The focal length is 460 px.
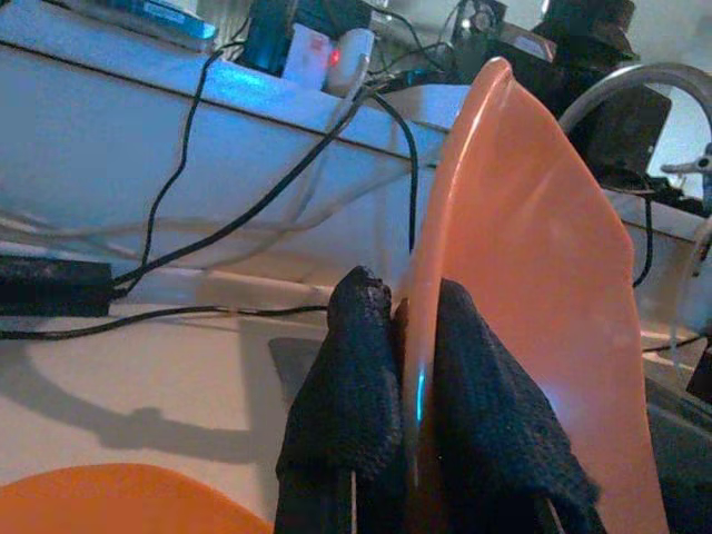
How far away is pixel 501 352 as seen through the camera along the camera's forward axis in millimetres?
65

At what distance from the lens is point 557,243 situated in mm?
173

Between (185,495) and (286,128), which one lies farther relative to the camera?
(286,128)

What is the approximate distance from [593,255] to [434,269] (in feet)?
0.470

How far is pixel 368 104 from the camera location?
0.441 m

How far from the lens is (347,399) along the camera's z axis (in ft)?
0.199

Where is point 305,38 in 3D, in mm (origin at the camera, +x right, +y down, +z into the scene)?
(-52, -248, 461)

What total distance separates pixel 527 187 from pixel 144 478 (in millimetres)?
200

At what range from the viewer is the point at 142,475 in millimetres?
200

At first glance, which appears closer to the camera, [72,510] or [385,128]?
[72,510]

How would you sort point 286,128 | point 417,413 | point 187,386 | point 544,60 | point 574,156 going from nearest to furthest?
point 417,413 → point 574,156 → point 187,386 → point 286,128 → point 544,60

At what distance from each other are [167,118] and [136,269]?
0.138 meters

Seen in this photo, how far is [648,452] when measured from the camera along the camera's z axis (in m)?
0.190

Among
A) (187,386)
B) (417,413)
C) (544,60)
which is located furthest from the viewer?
(544,60)

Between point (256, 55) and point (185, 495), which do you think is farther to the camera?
point (256, 55)

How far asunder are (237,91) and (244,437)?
0.291 meters

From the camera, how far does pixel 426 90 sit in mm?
444

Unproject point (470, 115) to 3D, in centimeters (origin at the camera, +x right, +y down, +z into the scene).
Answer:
(2.4, -3.4, 9.3)

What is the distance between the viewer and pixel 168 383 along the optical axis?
1.088 ft

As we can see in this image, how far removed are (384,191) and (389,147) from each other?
0.165 ft

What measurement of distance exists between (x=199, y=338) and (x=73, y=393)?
12.1 cm

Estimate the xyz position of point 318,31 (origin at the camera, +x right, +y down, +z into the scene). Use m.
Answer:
(-0.038, -0.259, 0.467)

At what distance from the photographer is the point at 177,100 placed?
1.278 ft
